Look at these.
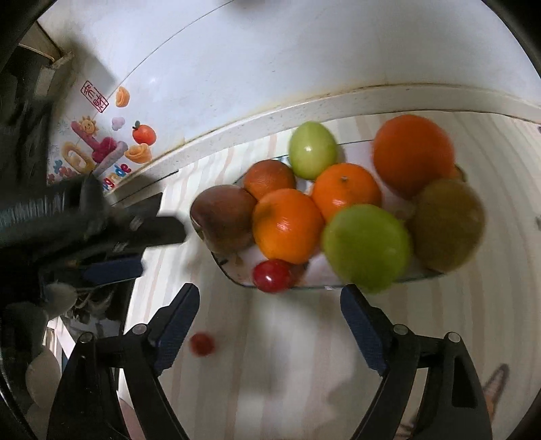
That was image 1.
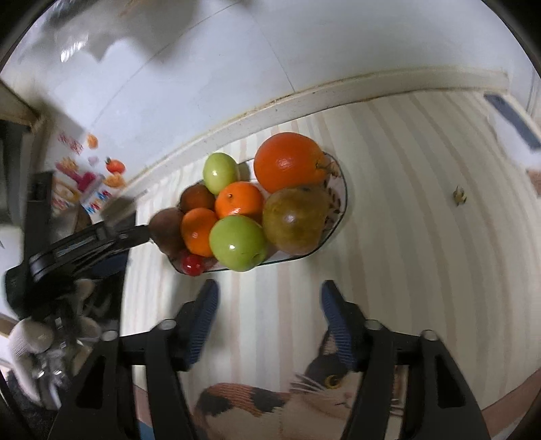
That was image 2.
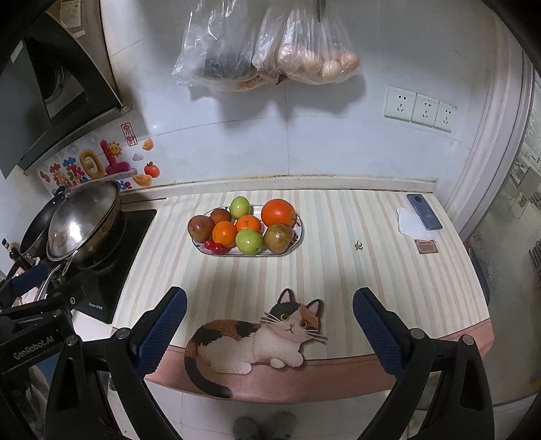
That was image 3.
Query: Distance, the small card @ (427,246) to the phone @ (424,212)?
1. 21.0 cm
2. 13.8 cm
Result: 2
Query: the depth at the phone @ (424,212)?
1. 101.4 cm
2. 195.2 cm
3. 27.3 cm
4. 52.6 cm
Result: 4
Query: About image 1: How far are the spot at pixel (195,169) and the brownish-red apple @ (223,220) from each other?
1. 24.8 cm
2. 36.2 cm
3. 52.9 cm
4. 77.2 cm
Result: 1
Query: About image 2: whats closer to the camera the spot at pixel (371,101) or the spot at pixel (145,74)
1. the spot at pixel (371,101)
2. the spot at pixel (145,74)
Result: 2
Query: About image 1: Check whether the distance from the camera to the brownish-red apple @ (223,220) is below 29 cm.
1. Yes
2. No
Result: 1
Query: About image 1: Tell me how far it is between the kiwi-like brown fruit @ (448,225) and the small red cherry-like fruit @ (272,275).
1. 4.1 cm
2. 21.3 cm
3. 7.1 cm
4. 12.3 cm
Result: 4
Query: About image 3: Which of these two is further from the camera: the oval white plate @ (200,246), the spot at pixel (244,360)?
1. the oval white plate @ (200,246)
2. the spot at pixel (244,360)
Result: 1
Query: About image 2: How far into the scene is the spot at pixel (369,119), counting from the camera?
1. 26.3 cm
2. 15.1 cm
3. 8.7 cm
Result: 1
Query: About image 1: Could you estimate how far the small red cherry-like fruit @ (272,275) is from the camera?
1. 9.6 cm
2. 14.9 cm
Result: 2
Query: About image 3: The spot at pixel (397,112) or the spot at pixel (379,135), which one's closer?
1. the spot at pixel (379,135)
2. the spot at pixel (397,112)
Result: 2
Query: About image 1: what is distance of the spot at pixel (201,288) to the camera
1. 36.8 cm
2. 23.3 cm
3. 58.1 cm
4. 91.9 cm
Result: 2
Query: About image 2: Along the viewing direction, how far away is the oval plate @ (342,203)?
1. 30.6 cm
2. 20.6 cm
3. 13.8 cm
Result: 2
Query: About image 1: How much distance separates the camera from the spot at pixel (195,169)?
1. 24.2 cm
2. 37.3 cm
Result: 2
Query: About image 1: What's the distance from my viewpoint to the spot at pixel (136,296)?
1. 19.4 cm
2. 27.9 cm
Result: 2
